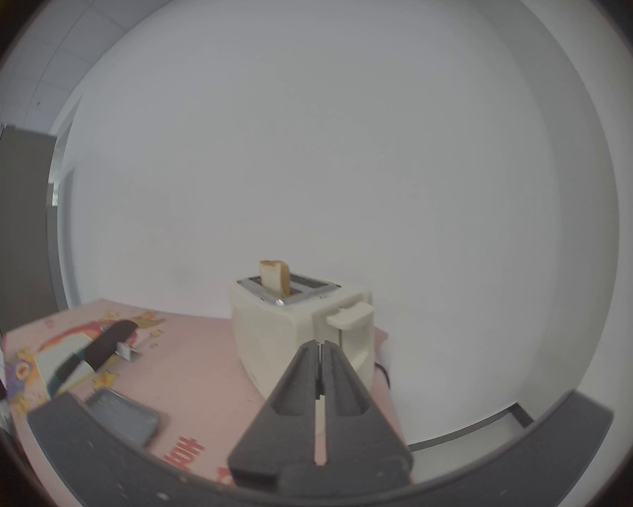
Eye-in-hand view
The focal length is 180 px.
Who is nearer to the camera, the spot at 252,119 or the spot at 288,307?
spot at 288,307
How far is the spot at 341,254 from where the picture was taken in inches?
16.9
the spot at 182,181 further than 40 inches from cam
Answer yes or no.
no
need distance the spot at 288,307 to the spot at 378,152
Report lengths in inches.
16.2
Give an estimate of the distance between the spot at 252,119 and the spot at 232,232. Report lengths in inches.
12.3
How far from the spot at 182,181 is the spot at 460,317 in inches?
35.3
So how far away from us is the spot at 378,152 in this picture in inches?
15.6
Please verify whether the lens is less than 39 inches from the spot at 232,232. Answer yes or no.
yes
